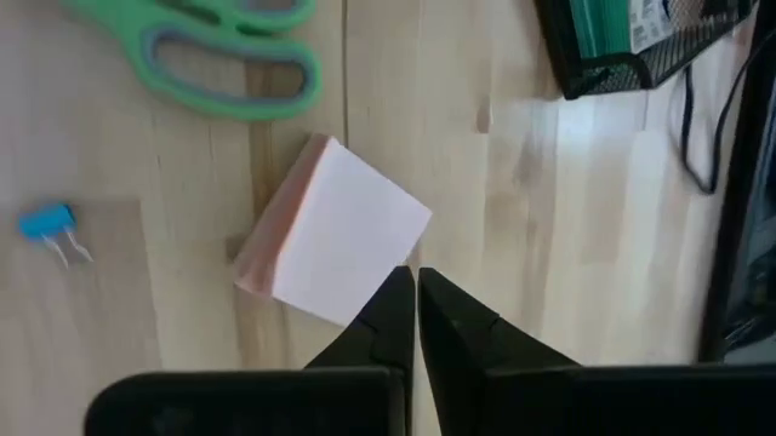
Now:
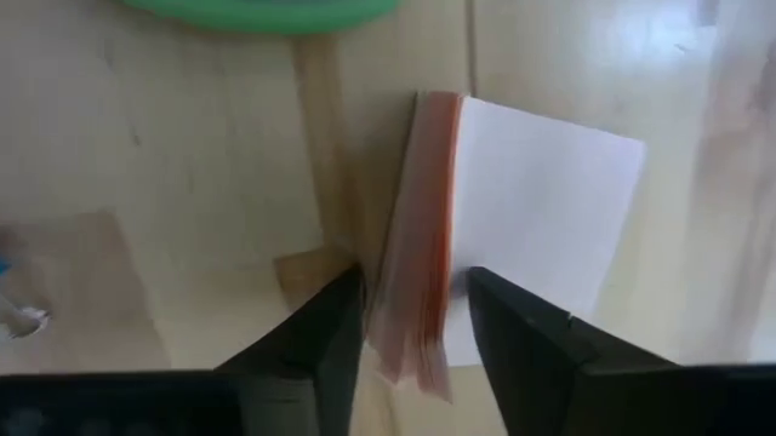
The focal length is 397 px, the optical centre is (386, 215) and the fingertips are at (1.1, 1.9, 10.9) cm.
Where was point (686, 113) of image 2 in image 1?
[475, 179]
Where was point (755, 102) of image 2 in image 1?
[518, 177]
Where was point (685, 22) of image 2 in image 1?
[468, 130]
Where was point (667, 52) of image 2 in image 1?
[459, 145]
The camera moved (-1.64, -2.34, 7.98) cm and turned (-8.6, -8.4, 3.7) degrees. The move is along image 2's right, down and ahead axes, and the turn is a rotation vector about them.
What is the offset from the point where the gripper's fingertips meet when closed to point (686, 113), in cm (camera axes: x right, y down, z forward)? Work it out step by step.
In image 1: (475, 179)
Lens distortion: small
With the camera's turn undone = (475, 179) rotated by (8.6, 8.4, -3.7) degrees = (537, 106)
Shift in x = 537 - 686 = -149 px
Pixels from centre = 537 - 386 = 151 px
Depth = (focal length * move right - pixels from centre * move ahead) / shift = (397 * (-1.64) - 151 * 7.98) / (-149) = (-651.08 - 1204.98) / (-149) = -1856.06 / (-149) = 12.5 cm
Right of the camera = (x - centre x) * depth / focal length = (686 - 386) * 12.5 / 397 = 9.4 cm
Down from the camera = (y - centre y) * depth / focal length = (113 - 215) * 12.5 / 397 = -3.2 cm
Offset = (right, down, depth) - fingertips = (9.4, -3.2, 12.5) - (1.1, 1.9, 10.9) = (8.3, -5.1, 1.6) cm
If I closed now, would that point be between the fingertips? no
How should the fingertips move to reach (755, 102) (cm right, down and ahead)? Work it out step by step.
In image 1: (518, 177)
Lens distortion: small
With the camera's turn undone = (518, 177) rotated by (8.6, 8.4, -3.7) degrees = (586, 100)
Shift in x = 586 - 755 = -169 px
Pixels from centre = 586 - 386 = 200 px
Depth = (focal length * move right - pixels from centre * move ahead) / shift = (397 * (-1.64) - 200 * 7.98) / (-169) = (-651.08 - 1596) / (-169) = -2247.08 / (-169) = 13.3 cm
Right of the camera = (x - centre x) * depth / focal length = (755 - 386) * 13.3 / 397 = 12.4 cm
Down from the camera = (y - centre y) * depth / focal length = (102 - 215) * 13.3 / 397 = -3.8 cm
Offset = (right, down, depth) - fingertips = (12.4, -3.8, 13.3) - (1.1, 1.9, 10.9) = (11.3, -5.7, 2.4) cm
If I closed now, would that point be between the fingertips? no
